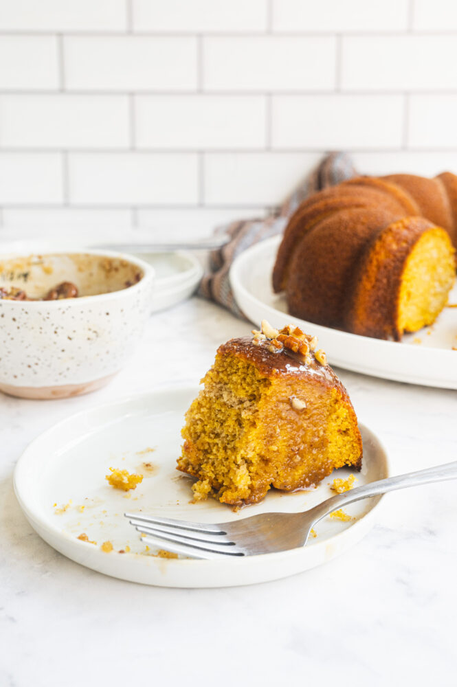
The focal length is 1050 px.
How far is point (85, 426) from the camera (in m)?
0.58
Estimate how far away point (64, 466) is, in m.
0.55
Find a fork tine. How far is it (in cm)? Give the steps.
Location: (191, 548)
Opposite edges: (141, 538), (243, 555)
Apparent size = sqrt((243 - 141)**2 + (555 - 538)**2) = 103 px
Actual size ~ 4.6 cm
Distance = focal length * actual size / apparent size = 1050 * 4.6 / 103 = 46.9 cm
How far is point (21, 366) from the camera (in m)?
0.62
